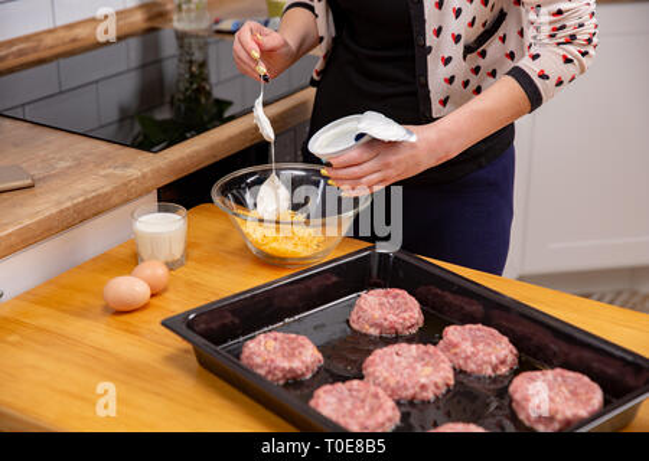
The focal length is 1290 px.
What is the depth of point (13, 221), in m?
1.667
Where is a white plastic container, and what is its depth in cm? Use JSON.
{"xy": [356, 134], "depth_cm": 161.4}
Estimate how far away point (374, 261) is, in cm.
169.7
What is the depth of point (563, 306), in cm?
165.9
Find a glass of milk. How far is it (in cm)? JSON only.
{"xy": [160, 234], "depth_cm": 171.8}
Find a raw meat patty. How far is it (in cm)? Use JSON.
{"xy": [554, 398], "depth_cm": 143.3}
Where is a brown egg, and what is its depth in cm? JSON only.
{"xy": [126, 293], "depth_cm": 162.1}
